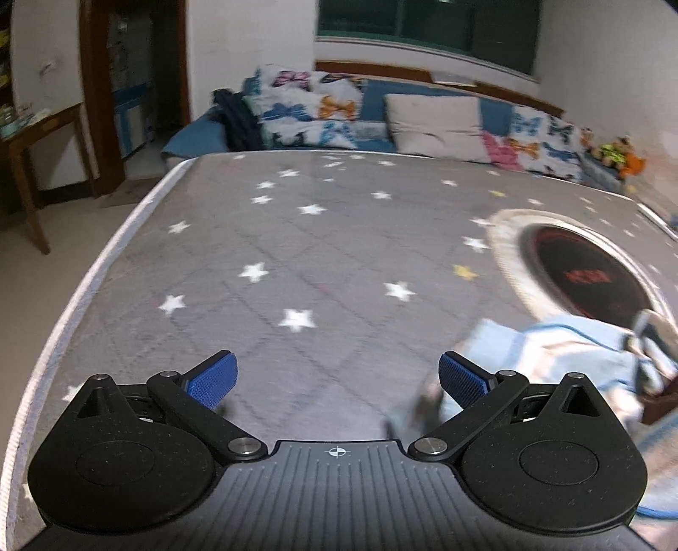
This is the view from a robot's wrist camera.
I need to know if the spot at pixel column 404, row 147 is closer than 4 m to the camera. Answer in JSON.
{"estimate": true}
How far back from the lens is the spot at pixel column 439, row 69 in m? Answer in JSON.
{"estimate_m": 2.09}
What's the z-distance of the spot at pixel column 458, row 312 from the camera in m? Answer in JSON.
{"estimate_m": 0.25}
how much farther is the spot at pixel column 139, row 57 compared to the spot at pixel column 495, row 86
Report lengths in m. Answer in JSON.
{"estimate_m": 0.63}
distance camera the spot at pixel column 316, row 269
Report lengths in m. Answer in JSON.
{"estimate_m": 0.28}
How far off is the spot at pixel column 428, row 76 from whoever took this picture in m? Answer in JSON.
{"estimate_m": 1.77}
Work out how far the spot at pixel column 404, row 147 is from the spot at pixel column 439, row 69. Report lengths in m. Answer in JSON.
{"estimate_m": 1.18}
